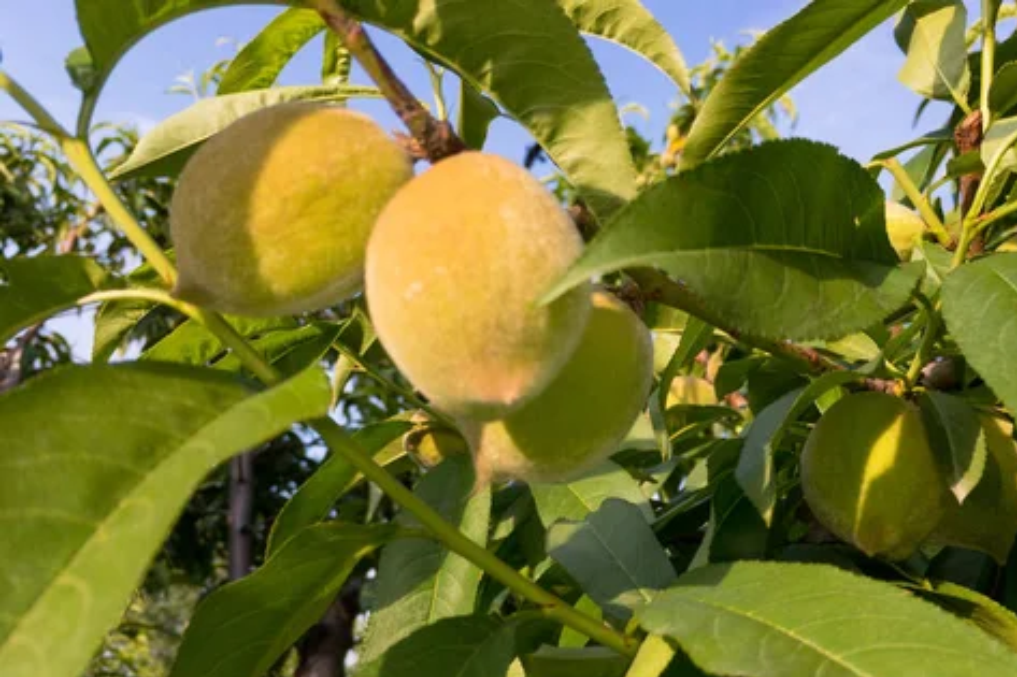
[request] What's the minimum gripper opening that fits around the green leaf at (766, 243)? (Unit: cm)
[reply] 4.0 centimeters
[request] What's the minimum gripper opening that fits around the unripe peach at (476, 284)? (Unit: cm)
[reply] 4.0 centimeters
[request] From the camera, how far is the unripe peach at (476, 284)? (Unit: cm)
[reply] 32.3 centimeters
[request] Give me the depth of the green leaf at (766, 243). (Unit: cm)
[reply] 36.2 centimeters
